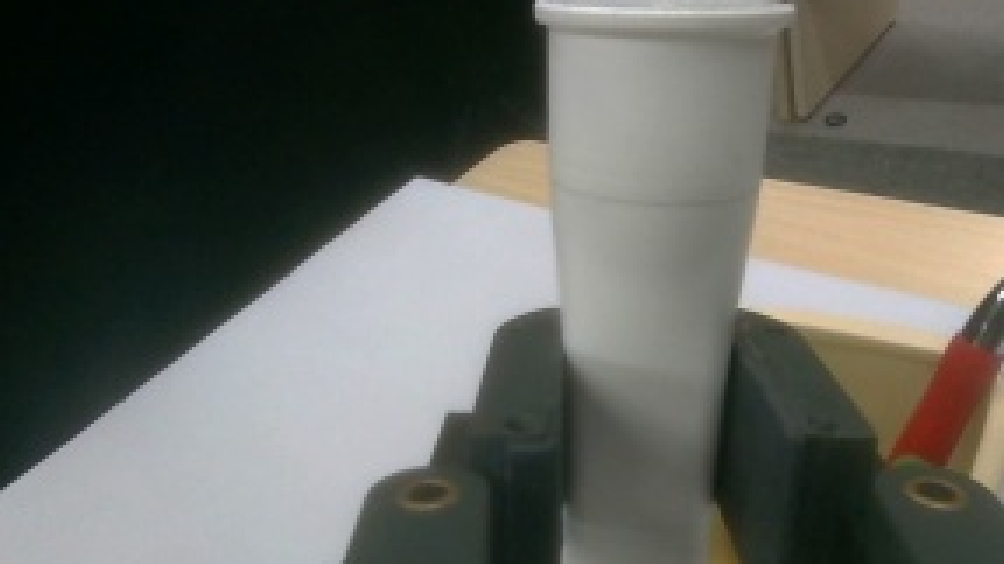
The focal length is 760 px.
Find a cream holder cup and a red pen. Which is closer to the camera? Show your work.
Cream holder cup: pixel (872, 362), depth ~ 19.3 cm
Red pen: pixel (956, 376), depth ~ 16.4 cm
Compare the depths: 16.4 < 19.3
Answer: red pen
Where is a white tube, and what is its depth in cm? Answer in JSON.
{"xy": [655, 320], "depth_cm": 8.2}
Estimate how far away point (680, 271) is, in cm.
7.9
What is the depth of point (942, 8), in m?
2.102
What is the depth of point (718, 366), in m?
0.085
